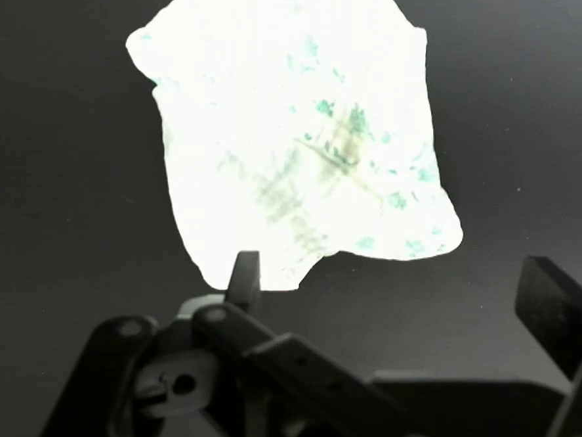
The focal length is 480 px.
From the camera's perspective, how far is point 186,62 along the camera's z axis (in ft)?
0.927

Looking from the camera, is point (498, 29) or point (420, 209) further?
point (420, 209)

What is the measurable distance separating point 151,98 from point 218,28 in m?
0.067

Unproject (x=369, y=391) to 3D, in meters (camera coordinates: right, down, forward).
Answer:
(0.013, 0.029, 0.082)

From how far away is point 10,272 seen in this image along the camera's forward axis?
15.41 inches

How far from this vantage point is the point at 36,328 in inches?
16.30

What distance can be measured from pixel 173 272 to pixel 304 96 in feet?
0.559

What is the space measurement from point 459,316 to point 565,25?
199mm

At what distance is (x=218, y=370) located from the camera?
0.113 metres

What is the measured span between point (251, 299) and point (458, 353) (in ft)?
0.921

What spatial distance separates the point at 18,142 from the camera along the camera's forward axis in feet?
1.114

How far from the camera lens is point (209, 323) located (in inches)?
4.37

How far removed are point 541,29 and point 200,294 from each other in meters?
0.285

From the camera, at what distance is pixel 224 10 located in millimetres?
272

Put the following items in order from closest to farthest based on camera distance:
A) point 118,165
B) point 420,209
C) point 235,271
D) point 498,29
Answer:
point 235,271
point 498,29
point 420,209
point 118,165

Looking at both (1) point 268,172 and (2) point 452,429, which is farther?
(1) point 268,172

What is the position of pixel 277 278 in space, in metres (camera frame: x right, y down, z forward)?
(-0.009, 0.042, 0.337)

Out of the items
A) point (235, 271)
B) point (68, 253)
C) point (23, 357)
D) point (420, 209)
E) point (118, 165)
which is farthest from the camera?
point (23, 357)

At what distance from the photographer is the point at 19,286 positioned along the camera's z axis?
1.300ft

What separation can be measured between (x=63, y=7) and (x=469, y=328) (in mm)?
344

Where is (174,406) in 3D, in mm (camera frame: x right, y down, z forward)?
(-28, 45, 115)

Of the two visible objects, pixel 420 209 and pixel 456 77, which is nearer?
pixel 456 77

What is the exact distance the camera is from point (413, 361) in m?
0.370
